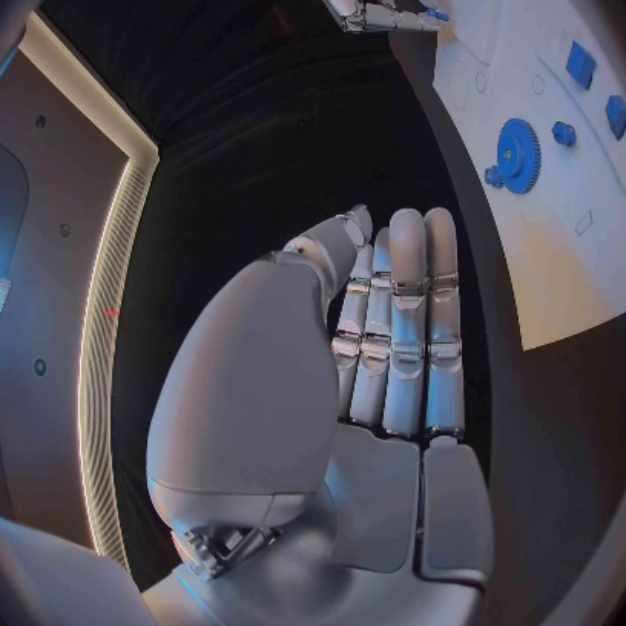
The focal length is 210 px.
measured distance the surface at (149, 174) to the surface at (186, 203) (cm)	81.6
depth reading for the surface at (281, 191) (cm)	78.3
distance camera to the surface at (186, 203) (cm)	99.4
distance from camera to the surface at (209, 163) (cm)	98.9
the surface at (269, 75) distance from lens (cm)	92.9
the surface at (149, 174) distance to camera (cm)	126.5
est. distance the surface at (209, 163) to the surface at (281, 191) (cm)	58.9
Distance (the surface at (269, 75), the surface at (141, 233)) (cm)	120.1
